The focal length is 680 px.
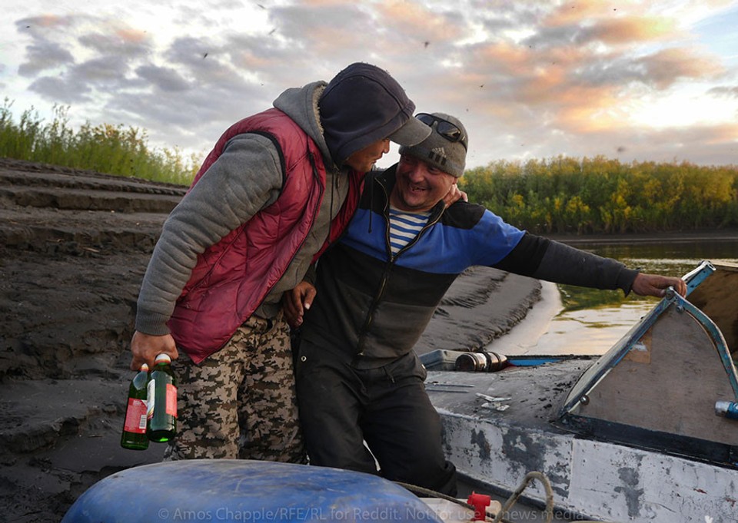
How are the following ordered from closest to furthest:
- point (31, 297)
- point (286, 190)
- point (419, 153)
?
point (286, 190)
point (419, 153)
point (31, 297)

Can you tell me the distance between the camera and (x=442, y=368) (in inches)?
164

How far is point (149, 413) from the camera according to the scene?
214 cm

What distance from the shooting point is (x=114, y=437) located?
136 inches

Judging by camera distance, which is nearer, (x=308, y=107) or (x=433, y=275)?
(x=308, y=107)

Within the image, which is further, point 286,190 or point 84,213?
point 84,213

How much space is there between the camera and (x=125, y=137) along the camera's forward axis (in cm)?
1342

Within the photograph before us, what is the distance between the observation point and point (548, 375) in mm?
3375

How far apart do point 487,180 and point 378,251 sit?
24.0m

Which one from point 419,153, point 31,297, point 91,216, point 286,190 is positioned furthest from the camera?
point 91,216

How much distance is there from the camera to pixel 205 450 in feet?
7.71

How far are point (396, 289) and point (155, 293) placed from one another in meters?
1.04

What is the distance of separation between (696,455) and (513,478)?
670 millimetres

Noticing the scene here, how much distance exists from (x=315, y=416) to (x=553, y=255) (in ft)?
3.95

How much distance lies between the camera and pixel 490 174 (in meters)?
26.6

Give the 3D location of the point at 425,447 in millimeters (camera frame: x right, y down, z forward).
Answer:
(228, 752, 2754)

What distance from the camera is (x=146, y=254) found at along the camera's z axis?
652 cm

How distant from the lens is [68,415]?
3416 millimetres

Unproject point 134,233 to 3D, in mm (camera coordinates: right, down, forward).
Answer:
(-2356, -286, 6859)

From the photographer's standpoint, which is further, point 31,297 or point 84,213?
point 84,213

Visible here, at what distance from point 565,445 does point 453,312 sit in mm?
5733

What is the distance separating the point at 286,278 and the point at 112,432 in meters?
1.65

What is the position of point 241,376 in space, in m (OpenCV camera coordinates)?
(-0.47, 0.43, 2.53)
